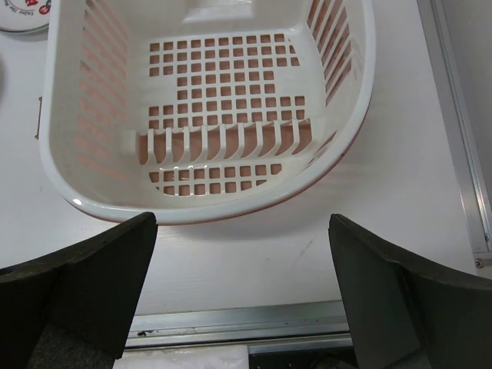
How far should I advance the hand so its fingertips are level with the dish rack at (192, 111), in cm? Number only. 28.7
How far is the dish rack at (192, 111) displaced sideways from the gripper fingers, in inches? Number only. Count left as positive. 3.4
